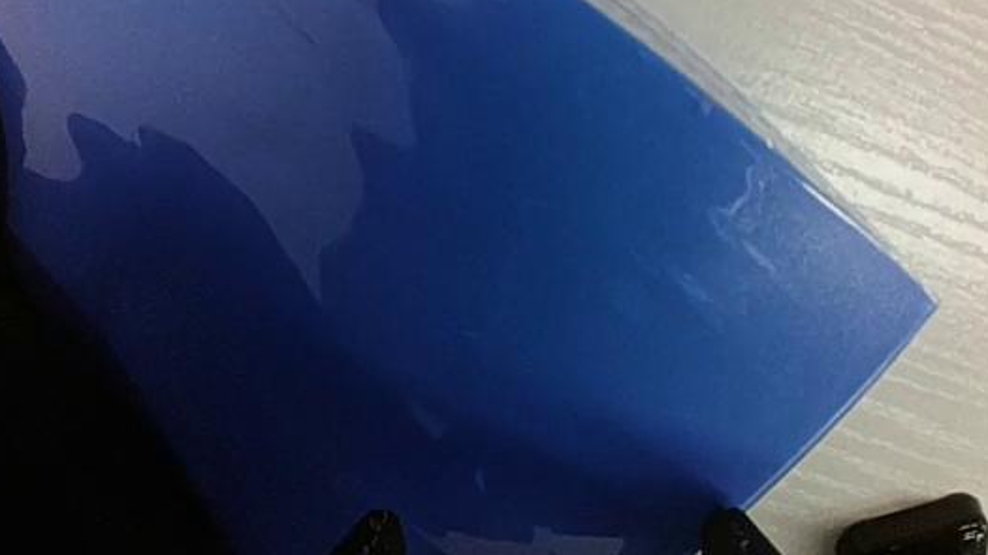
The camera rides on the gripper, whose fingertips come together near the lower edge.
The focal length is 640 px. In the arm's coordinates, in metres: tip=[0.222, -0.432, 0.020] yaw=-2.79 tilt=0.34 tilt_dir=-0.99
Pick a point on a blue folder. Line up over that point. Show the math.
Blue folder: at (541, 243)
Spot straight below the gripper: (573, 474)
Offset right in the picture ~ -0.005 m
Offset up in the picture ~ 0.044 m
Picture right, in the arm's axes = (cos(yaw), sin(yaw)) = (cos(-2.79), sin(-2.79)) = (-0.939, -0.344)
Picture up, in the arm's axes = (-sin(yaw), cos(yaw)) = (0.344, -0.939)
Move = offset right * picture right + offset up * picture up = -0.005 * (-0.939, -0.344) + 0.044 * (0.344, -0.939) = (0.020, -0.040) m
New position = tip + move = (0.222, -0.432) + (0.020, -0.040) = (0.242, -0.472) m
Distance to move = sqrt(0.020**2 + (-0.040)**2) = 0.045 m
Lined up to begin with (within 0.02 m)? 0.045 >= 0.02, so no
